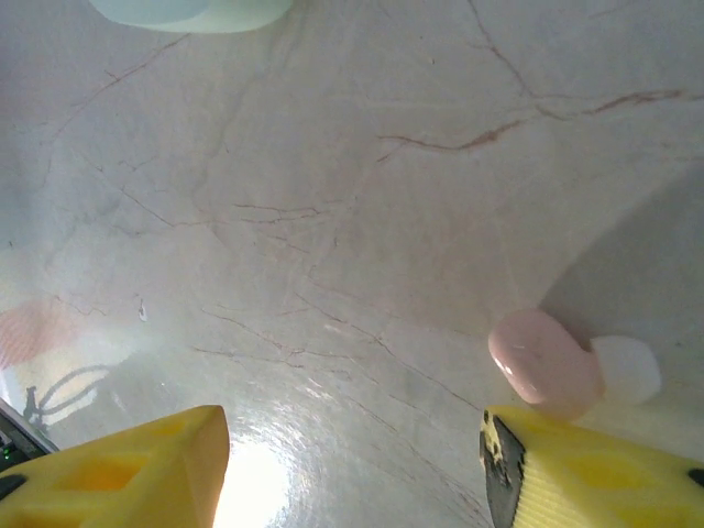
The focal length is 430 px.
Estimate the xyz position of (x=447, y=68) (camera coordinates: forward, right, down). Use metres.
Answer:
(0.081, 0.019, -0.037)

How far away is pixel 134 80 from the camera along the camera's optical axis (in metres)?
0.138

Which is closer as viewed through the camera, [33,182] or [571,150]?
[571,150]

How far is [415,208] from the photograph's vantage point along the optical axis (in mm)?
94

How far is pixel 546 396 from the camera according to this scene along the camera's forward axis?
0.087 meters

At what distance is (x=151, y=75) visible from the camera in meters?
0.132

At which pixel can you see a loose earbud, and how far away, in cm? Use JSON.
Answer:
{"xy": [545, 360], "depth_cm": 8.6}

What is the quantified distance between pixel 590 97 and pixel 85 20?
0.157 meters

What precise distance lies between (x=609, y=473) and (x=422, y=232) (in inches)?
2.15

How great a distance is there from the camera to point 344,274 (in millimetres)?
112

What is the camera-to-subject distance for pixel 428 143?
0.088 metres

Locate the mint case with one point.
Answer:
[194,10]

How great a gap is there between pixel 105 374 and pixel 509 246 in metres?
0.229

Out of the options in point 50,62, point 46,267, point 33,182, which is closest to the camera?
point 50,62

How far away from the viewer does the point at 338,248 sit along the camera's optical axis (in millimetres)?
110

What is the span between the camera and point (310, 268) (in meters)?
0.118

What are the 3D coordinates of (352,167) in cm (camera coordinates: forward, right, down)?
(10.1, 0.1, -2.3)

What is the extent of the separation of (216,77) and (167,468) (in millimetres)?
97
